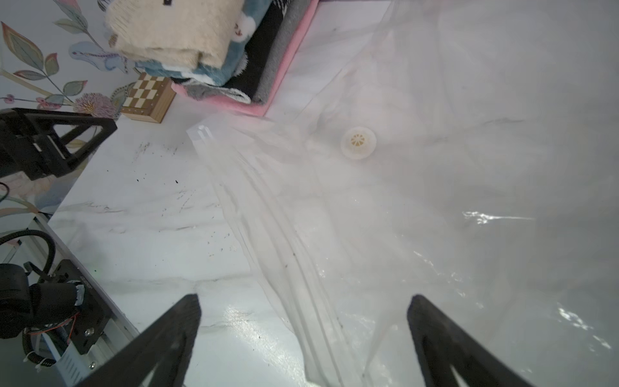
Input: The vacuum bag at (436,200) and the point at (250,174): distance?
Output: around 28.7 cm
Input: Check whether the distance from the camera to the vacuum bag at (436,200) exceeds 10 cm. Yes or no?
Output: yes
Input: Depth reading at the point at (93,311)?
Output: around 37.9 cm
